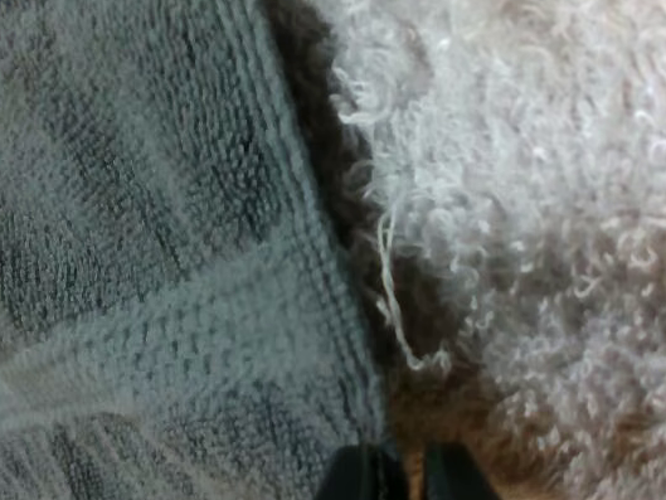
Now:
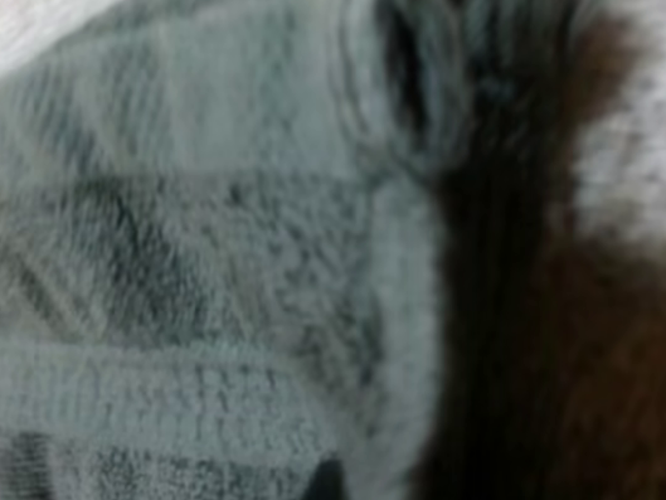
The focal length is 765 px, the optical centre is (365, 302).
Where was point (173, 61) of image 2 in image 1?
out of view
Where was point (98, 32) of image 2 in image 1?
out of view
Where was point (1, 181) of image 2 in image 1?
out of view
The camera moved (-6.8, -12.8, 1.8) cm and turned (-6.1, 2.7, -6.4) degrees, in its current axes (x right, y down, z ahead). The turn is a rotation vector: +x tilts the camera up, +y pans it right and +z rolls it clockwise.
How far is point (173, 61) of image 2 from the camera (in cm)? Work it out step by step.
In image 1: out of view, so can't triangulate
Depth ≈ 13.8 cm
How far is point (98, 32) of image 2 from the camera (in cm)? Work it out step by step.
In image 1: out of view, so can't triangulate
Depth ≈ 14.9 cm
